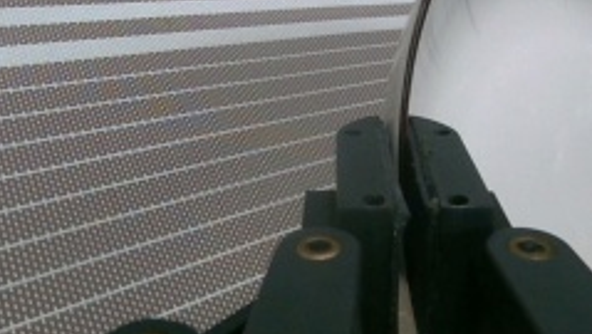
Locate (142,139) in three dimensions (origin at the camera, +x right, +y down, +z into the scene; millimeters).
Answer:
(-60, -11, 216)

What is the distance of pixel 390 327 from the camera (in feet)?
0.261

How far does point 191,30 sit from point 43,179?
10.3cm

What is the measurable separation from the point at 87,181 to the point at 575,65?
6.88 inches

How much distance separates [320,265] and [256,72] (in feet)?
0.658

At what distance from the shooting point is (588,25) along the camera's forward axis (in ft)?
0.565

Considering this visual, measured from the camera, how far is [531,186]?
0.164 m

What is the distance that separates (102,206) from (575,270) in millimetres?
166

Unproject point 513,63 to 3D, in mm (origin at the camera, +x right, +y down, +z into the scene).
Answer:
(70, -33, 165)

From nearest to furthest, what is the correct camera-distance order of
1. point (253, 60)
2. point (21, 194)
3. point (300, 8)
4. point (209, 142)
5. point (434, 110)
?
point (434, 110)
point (21, 194)
point (209, 142)
point (253, 60)
point (300, 8)

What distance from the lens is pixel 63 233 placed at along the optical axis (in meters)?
0.185

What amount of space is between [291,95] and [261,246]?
83 millimetres

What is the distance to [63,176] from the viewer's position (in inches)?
7.76

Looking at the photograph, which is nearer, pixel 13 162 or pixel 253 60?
pixel 13 162

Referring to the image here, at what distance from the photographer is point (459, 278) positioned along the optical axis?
7.7 cm

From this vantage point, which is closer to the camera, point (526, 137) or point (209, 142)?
point (526, 137)

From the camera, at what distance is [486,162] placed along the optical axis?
159 millimetres

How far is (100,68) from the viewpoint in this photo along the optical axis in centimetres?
23.0

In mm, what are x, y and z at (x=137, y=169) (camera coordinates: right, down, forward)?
(-59, 1, 208)

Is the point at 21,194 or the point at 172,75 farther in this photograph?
the point at 172,75

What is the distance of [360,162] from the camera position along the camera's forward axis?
0.091 meters

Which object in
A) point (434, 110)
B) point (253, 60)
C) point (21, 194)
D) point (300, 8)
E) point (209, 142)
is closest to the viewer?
point (434, 110)
